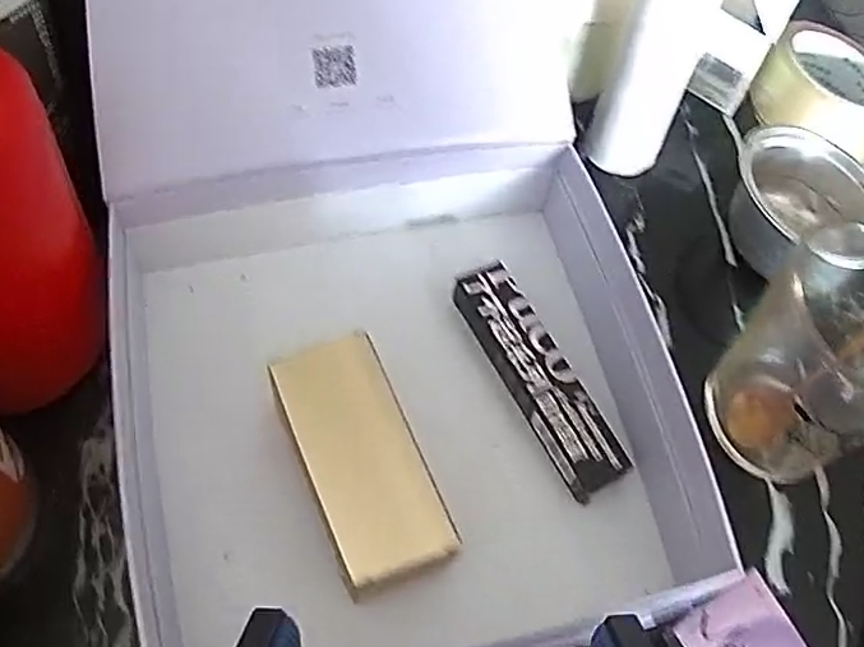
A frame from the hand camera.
which direction does the slim black printed carton seen at (540, 382) need to be dragged to reach the gold rectangular block seen at (361, 477), right or left?
Left.
Does the gold rectangular block seen at (361, 477) measure over 20 millimetres across?
Yes.
